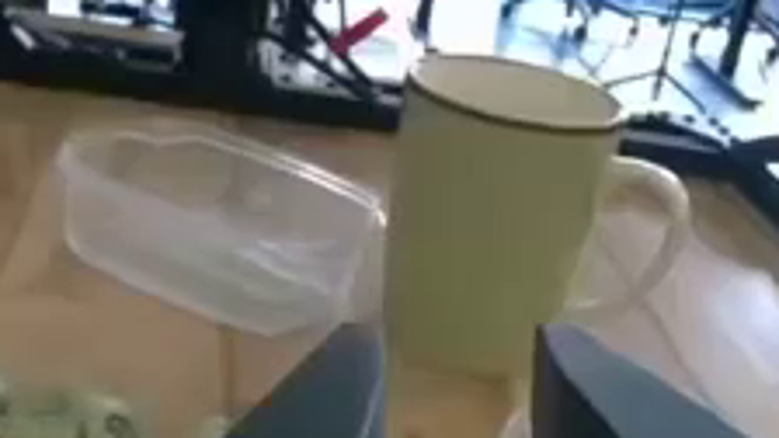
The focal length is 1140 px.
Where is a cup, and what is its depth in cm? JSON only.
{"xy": [509, 175], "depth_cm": 44.2}
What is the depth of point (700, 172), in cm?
79.3
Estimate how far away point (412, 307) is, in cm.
48.1
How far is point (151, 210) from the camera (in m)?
0.508
